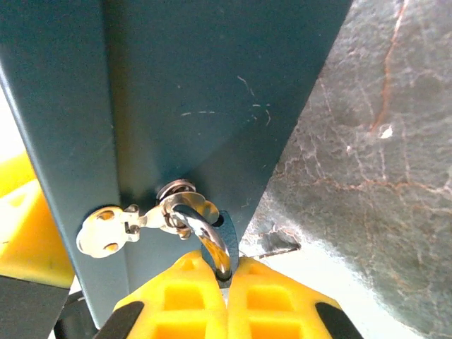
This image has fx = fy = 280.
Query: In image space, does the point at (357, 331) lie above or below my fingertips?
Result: Below.
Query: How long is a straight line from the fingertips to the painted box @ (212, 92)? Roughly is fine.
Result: Approximately 6 cm.
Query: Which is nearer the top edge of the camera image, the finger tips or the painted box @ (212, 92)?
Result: The painted box @ (212, 92).
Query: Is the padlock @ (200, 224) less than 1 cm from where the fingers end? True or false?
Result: False.
